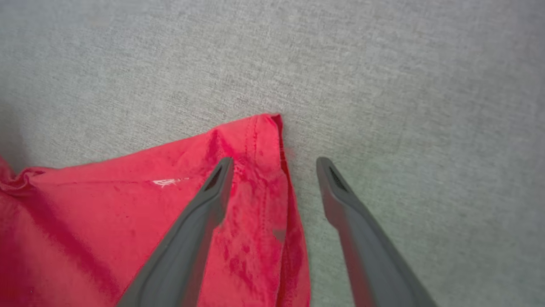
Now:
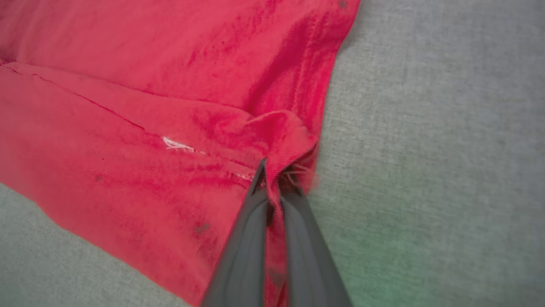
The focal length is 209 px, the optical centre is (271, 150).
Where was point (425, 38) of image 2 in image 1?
[426, 106]
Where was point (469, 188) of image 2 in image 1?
[424, 247]
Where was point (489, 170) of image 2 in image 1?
[444, 235]
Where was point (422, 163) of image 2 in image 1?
[393, 224]
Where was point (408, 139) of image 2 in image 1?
[386, 203]
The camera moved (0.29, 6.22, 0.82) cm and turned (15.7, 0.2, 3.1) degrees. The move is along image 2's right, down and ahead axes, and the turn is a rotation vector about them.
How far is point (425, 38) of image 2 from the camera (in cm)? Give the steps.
In image 1: (426, 106)
Lens distortion: small
With the camera's turn undone = (426, 106) rotated by (-15.7, -0.2, -3.1) degrees = (420, 156)
Disparity in y = 156 - 38 = 118 px
Pixels from centre = 156 - 150 = 6 px
Depth = (focal length · move down - pixels from centre · move ahead) / disparity = (209 · 6.22 - 6 · 0.82) / 118 = (1299.98 - 4.92) / 118 = 1295.06 / 118 = 11.0 cm
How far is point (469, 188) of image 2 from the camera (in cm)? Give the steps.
In image 1: (424, 247)
Lens distortion: too large to triangulate
Depth by eye ≈ 8.8 cm
